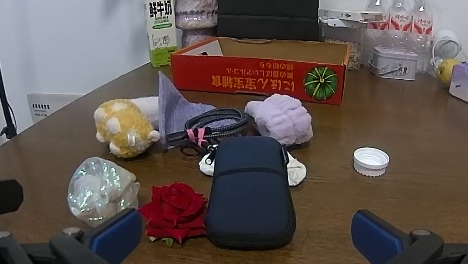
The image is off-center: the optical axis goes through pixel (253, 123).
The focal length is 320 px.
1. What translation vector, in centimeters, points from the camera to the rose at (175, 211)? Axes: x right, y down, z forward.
(-5.7, 6.0, 24.8)
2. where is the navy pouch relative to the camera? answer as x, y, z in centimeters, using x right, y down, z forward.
(0.3, 6.1, 24.9)
